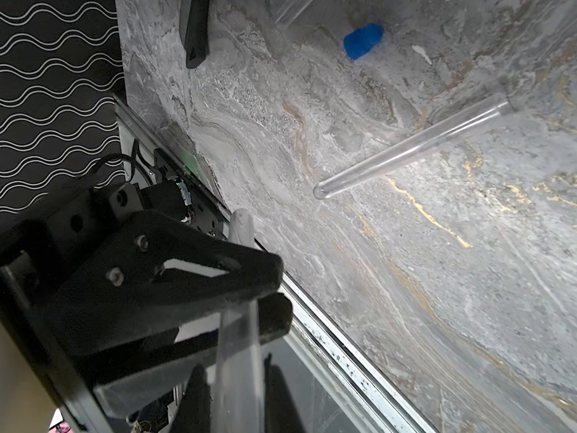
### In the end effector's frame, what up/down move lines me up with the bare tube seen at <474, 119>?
41 mm up.

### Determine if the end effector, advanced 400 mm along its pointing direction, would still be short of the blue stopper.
No.

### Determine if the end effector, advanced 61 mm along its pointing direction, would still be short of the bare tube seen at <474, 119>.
Yes.

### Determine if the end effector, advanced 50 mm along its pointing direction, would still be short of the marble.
Yes.

